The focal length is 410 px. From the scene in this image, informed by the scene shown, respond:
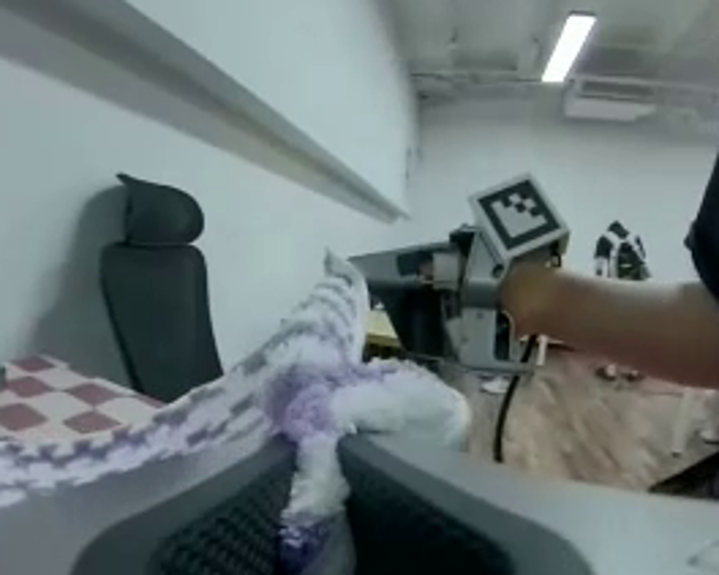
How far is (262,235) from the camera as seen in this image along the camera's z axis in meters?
1.637

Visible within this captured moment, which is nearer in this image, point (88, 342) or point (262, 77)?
point (88, 342)

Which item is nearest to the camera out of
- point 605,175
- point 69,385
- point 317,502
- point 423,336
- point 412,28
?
point 317,502

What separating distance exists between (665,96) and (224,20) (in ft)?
16.194

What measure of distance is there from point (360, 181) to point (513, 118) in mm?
2973

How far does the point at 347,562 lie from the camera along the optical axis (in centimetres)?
10.0

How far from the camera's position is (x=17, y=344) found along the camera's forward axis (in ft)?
2.162

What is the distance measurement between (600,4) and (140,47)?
3.890m

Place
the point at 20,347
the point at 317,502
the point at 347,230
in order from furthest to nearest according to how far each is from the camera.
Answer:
the point at 347,230 > the point at 20,347 > the point at 317,502

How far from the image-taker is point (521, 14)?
3.176 metres

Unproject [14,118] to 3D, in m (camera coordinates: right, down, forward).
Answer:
(-0.642, -0.304, 0.569)

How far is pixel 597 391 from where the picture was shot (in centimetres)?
336.1

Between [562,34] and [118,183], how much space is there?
11.302ft

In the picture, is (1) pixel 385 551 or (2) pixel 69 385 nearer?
(1) pixel 385 551

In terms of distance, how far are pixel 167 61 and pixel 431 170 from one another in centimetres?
416.2

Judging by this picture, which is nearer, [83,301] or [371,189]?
[83,301]

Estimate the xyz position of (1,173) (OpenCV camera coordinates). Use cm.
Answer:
(-65.6, -19.6, 57.0)

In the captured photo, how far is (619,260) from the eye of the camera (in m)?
3.069

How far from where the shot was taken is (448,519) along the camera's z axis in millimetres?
71

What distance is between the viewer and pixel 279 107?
1298 millimetres

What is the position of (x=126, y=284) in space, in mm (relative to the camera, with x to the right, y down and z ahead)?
(-467, 3, 750)

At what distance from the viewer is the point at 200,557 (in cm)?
6.6

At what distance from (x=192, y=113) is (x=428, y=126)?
4209 mm
